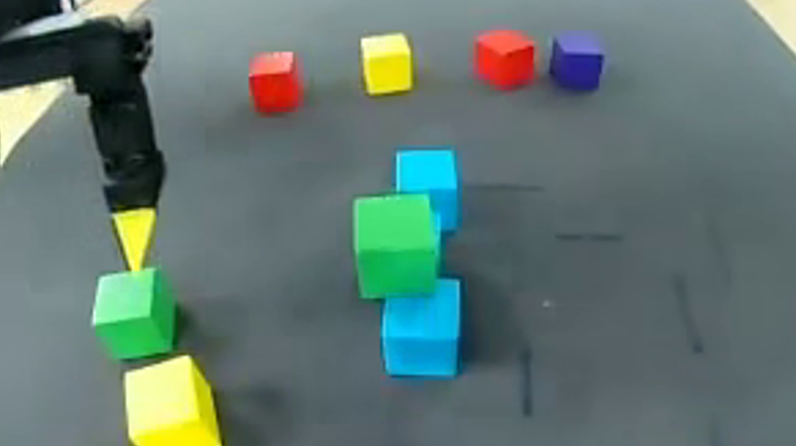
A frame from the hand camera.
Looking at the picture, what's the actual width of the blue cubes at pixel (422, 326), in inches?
approximately 1.2 in

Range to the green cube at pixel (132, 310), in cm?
approximately 23.1 cm

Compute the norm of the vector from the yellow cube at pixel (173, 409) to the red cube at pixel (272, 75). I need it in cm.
approximately 24.0 cm

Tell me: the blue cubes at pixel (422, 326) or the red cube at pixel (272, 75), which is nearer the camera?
the blue cubes

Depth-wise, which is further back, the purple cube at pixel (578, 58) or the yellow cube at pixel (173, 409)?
the purple cube

